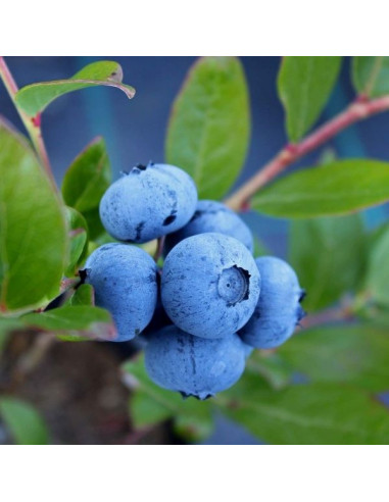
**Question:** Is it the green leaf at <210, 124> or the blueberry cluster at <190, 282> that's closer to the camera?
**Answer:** Going with the blueberry cluster.

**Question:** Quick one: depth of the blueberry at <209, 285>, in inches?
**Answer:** Estimated at 5.1 inches.

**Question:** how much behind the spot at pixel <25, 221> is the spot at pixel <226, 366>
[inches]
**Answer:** It's 0.8 inches deeper.

